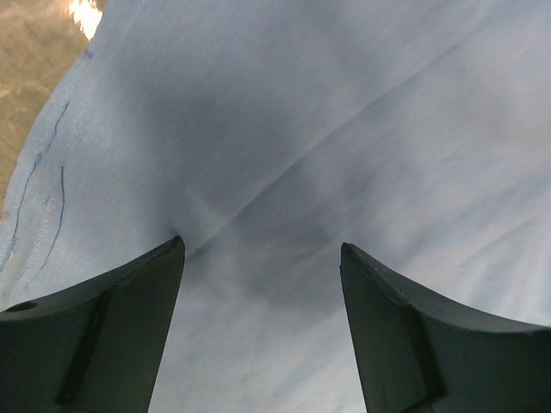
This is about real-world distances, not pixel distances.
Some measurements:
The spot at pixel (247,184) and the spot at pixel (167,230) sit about 0.04 m from each other.
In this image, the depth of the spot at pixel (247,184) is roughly 0.14 m.
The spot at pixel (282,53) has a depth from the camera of 0.12 m.
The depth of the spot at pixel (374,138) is 0.14 m.
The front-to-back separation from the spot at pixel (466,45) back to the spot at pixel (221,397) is 0.10 m.
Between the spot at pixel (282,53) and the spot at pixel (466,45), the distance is 0.07 m.
